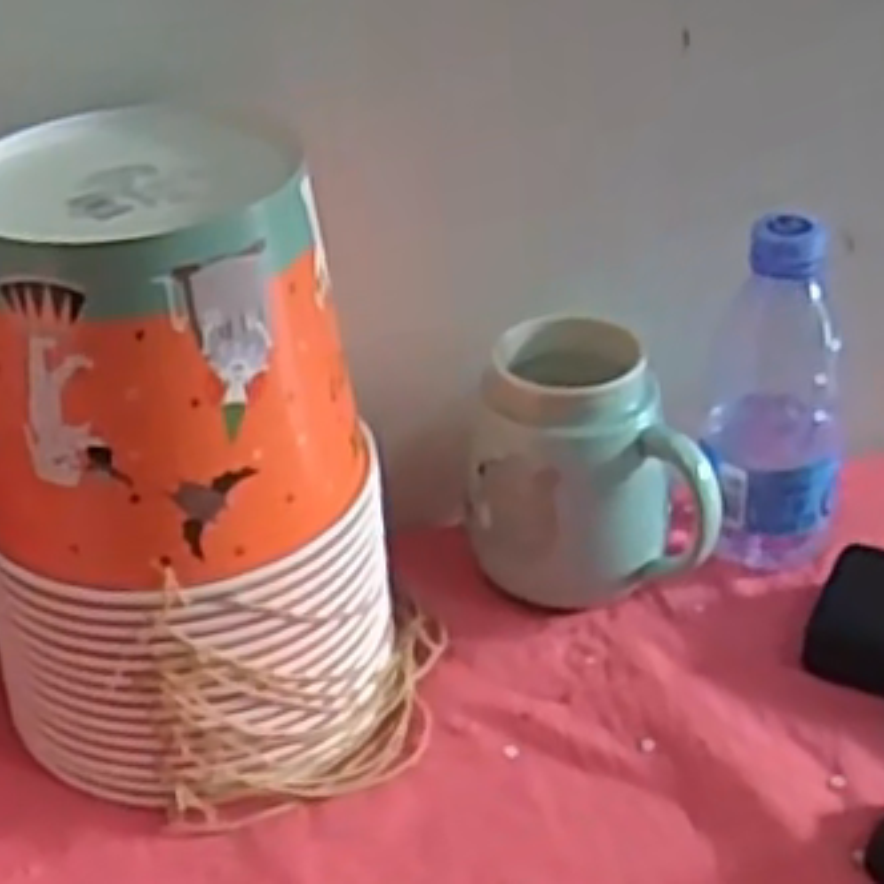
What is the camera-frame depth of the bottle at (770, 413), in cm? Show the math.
Edges: (772, 214), (770, 569)
Physical size parallel to the image plane: about 15.8 cm
Size in pixels = sqrt((772 - 770)^2 + (569 - 214)^2) = 355 px
Focal length: about 1550 px
Depth = focal length * physical size / size in pixels = 1550 * 15.8 / 355 = 69.0 cm
